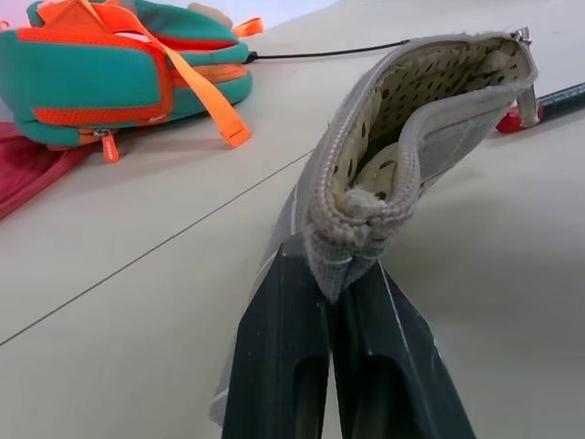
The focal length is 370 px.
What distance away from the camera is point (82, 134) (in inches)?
13.33

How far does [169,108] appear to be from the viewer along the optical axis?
34.5cm

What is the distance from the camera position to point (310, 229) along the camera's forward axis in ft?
0.203

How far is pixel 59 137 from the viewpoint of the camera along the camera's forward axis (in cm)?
33.2

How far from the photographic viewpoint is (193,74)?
1.055ft

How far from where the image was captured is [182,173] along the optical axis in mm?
324

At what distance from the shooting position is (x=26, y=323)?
0.210 meters

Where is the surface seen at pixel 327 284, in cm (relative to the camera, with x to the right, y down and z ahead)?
(0.6, 1.1, 6.5)

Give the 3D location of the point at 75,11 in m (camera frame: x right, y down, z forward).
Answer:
(-0.200, -0.192, 0.338)

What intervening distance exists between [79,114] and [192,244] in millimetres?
180

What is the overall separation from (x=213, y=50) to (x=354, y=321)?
0.391 meters

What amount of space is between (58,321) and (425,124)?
21.9 centimetres

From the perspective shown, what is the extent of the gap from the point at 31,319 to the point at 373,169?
0.736 feet

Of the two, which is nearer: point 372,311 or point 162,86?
point 372,311

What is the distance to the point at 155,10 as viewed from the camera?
14.01 inches

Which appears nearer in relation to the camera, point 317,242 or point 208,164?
point 317,242

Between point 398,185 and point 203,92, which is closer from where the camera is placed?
point 398,185
